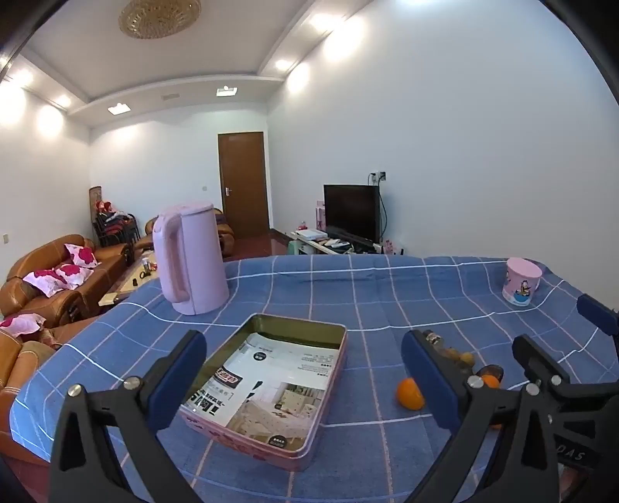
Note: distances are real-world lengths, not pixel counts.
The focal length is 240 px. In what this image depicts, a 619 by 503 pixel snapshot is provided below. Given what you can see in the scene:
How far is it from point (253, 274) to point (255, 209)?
4.056 metres

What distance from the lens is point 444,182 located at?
119.9cm

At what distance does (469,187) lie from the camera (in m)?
1.042

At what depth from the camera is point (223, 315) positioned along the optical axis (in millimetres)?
440

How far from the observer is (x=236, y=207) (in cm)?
420.7

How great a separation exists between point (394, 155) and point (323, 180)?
112.5cm

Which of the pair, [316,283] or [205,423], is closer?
[205,423]

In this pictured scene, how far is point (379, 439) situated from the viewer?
7.25 inches

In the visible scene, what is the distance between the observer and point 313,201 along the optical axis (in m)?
2.873

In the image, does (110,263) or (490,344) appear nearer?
(490,344)

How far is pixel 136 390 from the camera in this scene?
0.188ft

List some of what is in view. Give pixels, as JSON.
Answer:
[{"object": "tin", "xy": [248, 435]}]

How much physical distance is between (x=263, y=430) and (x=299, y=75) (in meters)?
3.573

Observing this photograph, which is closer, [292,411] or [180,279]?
[292,411]

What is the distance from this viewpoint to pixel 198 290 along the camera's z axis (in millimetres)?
439

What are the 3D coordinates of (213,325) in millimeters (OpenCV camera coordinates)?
(-163, 112, 402)

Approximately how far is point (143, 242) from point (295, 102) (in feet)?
9.548

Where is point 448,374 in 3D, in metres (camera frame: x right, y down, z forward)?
(0.052, 0.040, 0.067)
